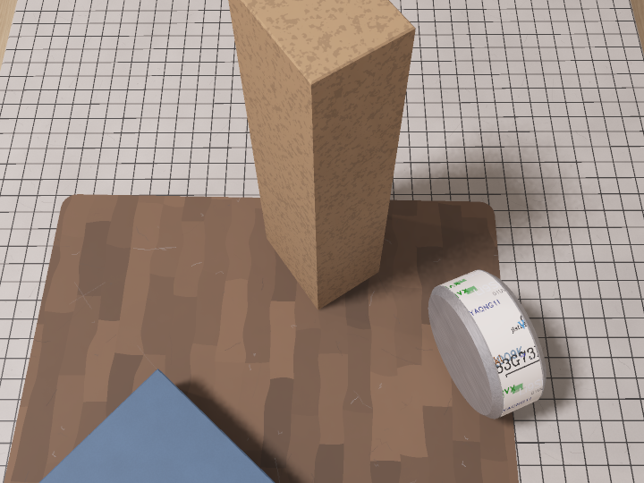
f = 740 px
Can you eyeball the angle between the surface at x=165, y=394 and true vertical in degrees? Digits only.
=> 90
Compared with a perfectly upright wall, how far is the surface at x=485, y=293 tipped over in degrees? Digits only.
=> 67
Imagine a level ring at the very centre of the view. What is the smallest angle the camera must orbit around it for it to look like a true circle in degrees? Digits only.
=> 26
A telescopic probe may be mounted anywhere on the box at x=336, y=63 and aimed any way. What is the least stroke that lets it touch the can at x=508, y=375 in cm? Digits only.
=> 4.4
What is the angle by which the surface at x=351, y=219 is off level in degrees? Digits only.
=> 90
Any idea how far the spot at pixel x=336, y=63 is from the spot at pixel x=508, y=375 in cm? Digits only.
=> 20.8
